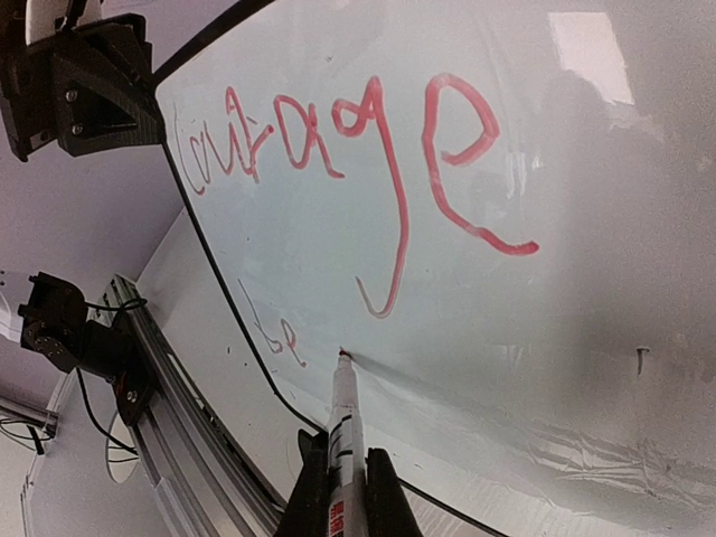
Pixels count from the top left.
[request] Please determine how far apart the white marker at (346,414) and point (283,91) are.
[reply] 9 centimeters
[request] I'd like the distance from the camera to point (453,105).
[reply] 6 centimeters
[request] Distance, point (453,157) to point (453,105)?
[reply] 1 centimeter
